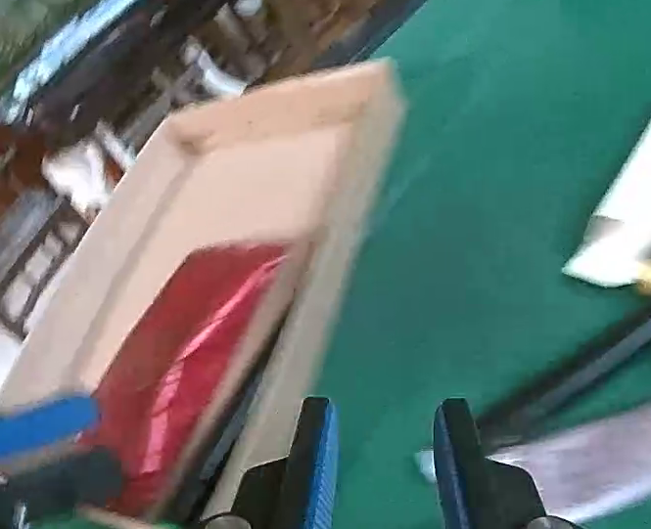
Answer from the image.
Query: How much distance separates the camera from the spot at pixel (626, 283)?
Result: 21.7 cm
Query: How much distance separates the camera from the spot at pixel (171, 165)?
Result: 46.2 cm
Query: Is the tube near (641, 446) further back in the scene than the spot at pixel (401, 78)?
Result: No
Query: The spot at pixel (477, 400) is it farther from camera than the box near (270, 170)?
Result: No
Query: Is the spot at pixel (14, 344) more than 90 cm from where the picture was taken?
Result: Yes
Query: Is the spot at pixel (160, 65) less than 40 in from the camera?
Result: No
